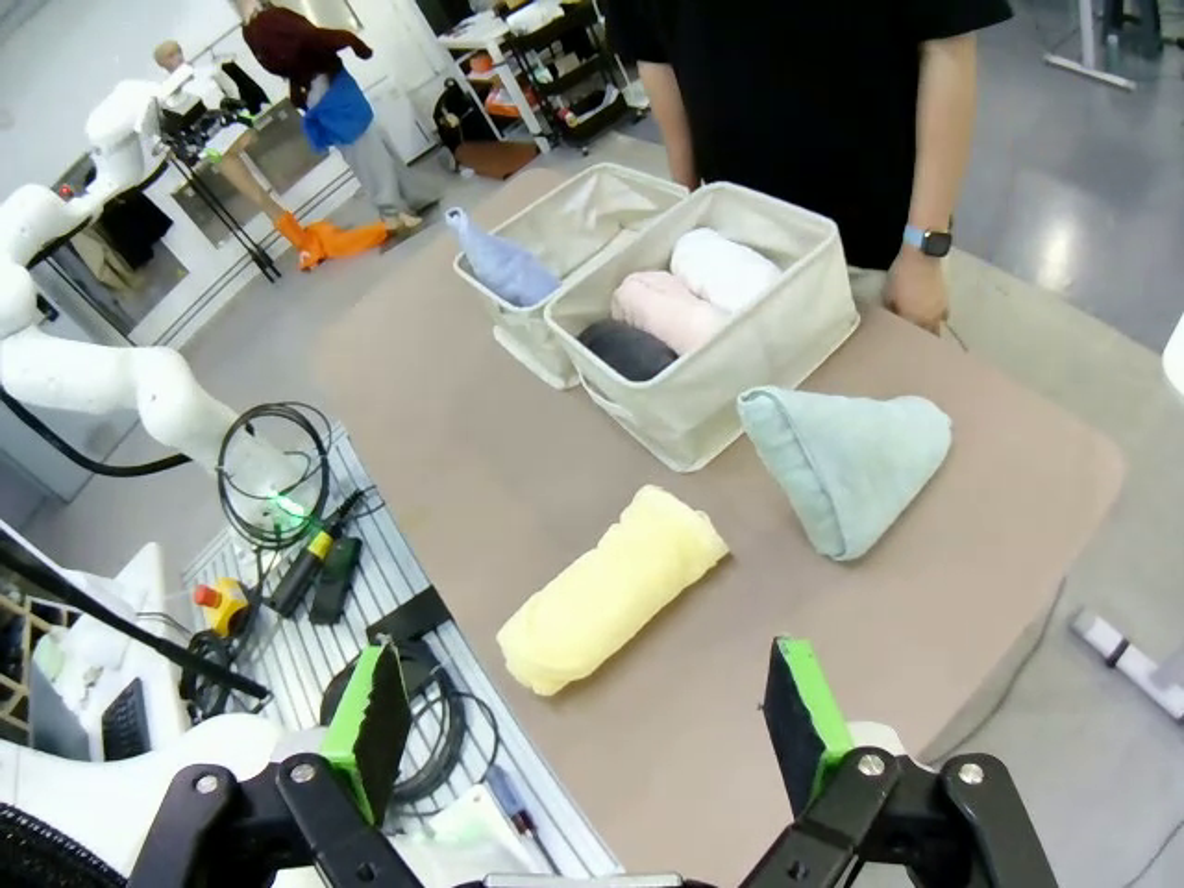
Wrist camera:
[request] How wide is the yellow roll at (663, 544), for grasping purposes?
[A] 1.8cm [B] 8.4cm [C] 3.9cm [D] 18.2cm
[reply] B
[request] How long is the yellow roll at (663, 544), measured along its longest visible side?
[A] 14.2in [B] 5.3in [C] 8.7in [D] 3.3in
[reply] C
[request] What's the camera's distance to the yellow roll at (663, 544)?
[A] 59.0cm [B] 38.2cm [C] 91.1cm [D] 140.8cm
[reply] A
